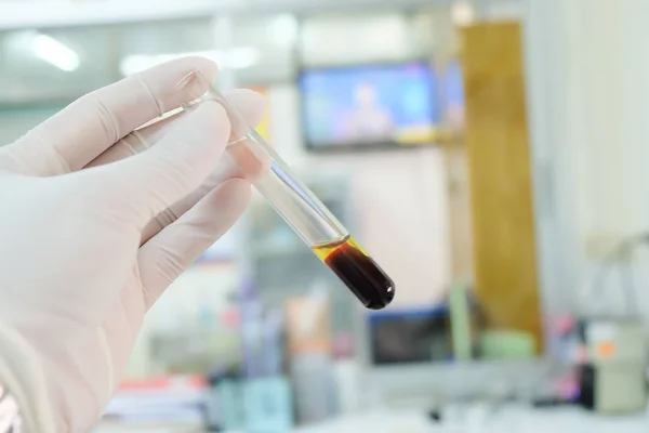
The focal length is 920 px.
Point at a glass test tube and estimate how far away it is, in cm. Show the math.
Position in the image: (302, 209)
Opposite edges: (187, 77), (386, 304)
Apparent size = √((386 − 187)² + (304 − 77)²) = 302 px
Real size ≈ 9.7 cm
Distance from the camera = focal length × real size / apparent size = 920 × 9.7 / 302 = 29.5 cm
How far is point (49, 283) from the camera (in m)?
0.279
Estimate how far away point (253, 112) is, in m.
0.310
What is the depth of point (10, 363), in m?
0.271
